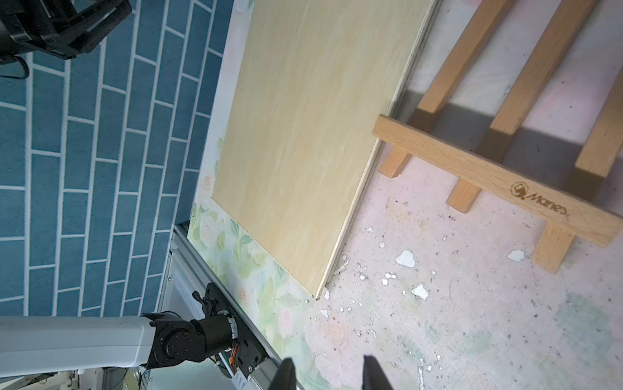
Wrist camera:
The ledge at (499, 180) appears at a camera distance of 19.9 cm.
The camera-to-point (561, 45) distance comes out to 20.9 cm.
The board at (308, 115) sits 38.4 cm from the camera.
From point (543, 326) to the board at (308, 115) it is 33.6 cm.
